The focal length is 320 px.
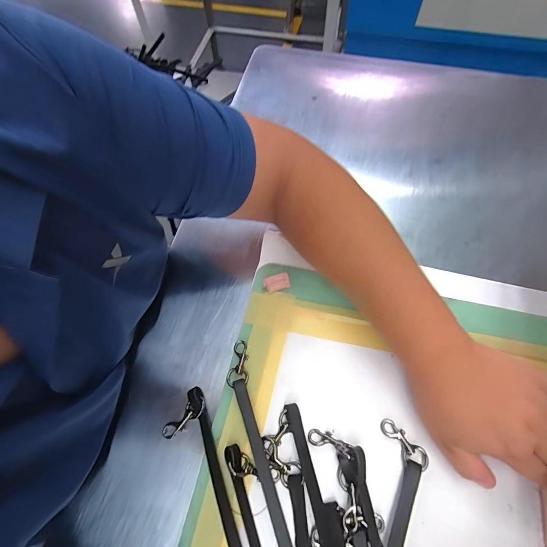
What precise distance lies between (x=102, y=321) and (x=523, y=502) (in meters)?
0.408

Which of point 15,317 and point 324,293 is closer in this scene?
point 15,317

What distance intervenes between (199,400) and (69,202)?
8.78 inches

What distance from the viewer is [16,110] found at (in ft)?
0.619

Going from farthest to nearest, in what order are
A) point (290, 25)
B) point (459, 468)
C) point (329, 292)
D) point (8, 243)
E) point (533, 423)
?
1. point (290, 25)
2. point (329, 292)
3. point (459, 468)
4. point (533, 423)
5. point (8, 243)

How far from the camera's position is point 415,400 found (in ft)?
0.978

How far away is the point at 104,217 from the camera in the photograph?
0.795 feet

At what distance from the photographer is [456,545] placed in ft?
0.928

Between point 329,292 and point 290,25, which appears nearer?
point 329,292

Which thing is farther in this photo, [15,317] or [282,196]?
[282,196]

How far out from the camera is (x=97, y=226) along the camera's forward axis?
9.51 inches

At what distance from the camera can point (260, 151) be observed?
0.308m

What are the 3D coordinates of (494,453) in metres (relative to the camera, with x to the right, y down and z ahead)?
(0.186, 0.153, 0.273)

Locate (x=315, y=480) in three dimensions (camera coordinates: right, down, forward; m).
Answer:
(0.039, 0.193, 0.303)

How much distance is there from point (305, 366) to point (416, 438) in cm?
12.6

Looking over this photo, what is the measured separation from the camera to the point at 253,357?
359mm

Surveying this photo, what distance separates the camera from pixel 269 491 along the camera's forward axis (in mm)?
302

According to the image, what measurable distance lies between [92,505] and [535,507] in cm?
40.8

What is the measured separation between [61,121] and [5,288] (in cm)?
10.6

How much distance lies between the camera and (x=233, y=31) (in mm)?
1792

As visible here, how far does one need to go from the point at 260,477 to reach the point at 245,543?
51 mm

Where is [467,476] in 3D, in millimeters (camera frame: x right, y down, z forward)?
(179, 186, 297)

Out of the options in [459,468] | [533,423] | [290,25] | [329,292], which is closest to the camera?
[533,423]
